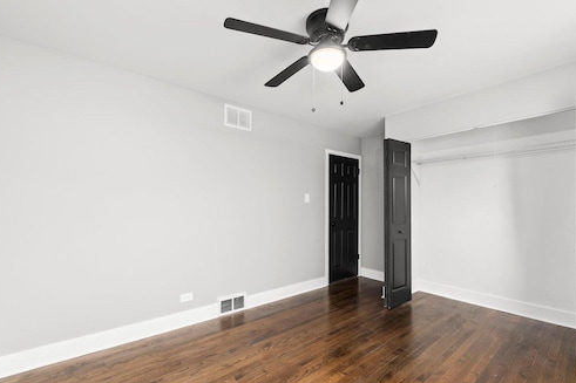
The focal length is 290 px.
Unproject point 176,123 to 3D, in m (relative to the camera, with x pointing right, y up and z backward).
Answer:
(-1.20, 0.73, -3.31)

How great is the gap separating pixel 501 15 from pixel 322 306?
3378 mm

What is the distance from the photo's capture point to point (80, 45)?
8.52 feet

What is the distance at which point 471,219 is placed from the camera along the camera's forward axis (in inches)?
150

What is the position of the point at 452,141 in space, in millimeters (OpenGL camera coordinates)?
(2323, 691, -4030)

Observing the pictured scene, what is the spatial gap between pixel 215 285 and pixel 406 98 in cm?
323

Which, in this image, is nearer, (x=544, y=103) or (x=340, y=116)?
(x=544, y=103)

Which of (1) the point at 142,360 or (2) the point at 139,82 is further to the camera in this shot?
(2) the point at 139,82

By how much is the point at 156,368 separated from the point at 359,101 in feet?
11.5

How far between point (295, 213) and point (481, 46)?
2.91 meters

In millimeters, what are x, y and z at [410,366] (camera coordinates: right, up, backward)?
(1012, -1448, -2244)

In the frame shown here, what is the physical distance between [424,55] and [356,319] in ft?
9.16

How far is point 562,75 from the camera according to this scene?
2669 millimetres

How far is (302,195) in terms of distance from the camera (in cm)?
448

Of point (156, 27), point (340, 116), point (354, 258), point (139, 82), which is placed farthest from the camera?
point (354, 258)

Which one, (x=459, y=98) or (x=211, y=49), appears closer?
(x=211, y=49)

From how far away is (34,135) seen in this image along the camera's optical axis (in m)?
2.54

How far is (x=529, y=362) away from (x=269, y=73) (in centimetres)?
350

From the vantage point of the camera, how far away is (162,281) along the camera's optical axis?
309 centimetres

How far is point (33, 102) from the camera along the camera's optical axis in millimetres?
2558

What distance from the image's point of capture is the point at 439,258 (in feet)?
13.4

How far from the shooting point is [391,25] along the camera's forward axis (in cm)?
218

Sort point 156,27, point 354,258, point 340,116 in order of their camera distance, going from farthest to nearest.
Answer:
point 354,258 > point 340,116 > point 156,27
